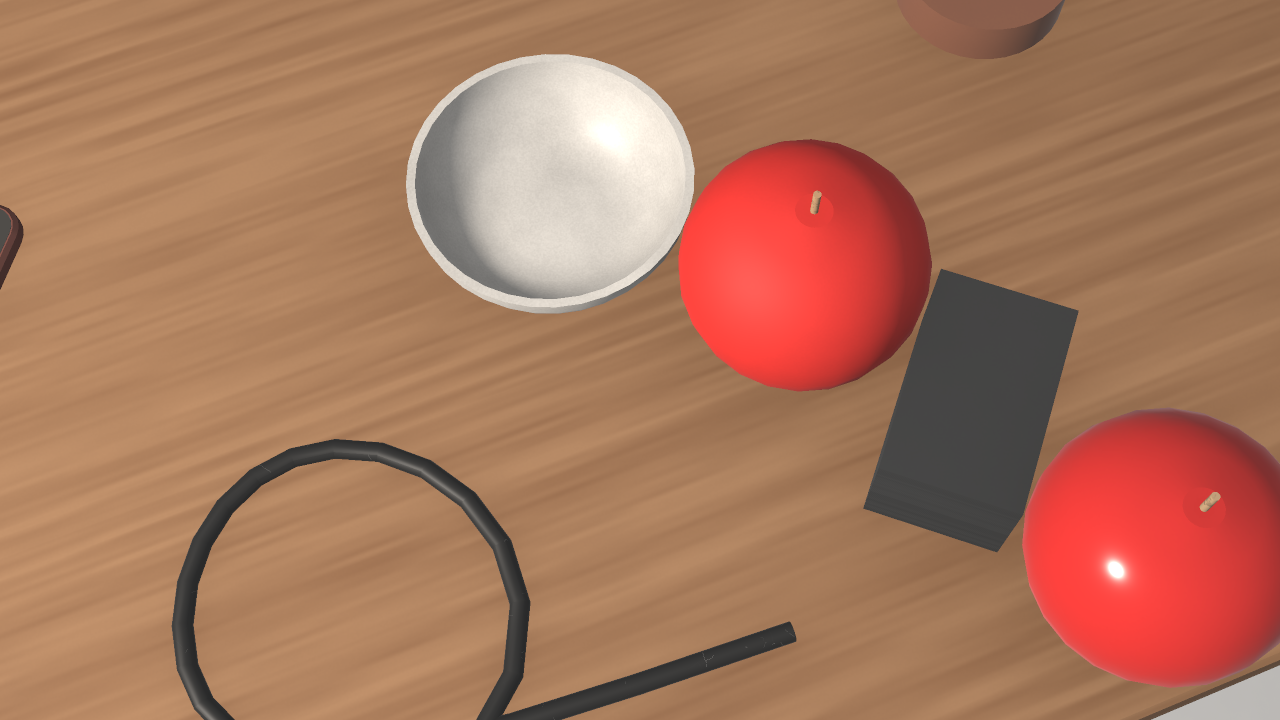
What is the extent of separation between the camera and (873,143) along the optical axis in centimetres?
58.6

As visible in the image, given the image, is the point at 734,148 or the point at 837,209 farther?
the point at 734,148

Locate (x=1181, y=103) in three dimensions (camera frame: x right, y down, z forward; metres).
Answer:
(0.198, -0.094, 0.592)

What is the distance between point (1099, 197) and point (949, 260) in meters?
0.061

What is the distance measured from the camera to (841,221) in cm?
49.0

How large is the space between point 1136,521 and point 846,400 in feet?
0.397

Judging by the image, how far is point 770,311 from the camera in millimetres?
492

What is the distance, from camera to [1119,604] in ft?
1.494

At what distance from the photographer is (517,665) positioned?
1.664ft

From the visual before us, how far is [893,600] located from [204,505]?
22.8 centimetres

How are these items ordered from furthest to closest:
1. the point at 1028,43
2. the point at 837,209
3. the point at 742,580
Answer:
the point at 1028,43, the point at 742,580, the point at 837,209

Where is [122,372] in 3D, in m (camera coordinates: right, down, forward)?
(-0.177, 0.004, 0.554)

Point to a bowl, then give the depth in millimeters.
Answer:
[550, 183], 577 millimeters

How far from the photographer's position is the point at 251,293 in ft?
1.855

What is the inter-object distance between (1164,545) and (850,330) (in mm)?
111

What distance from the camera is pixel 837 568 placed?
525 mm

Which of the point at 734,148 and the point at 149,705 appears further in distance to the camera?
the point at 734,148

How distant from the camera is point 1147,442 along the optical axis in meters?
0.466
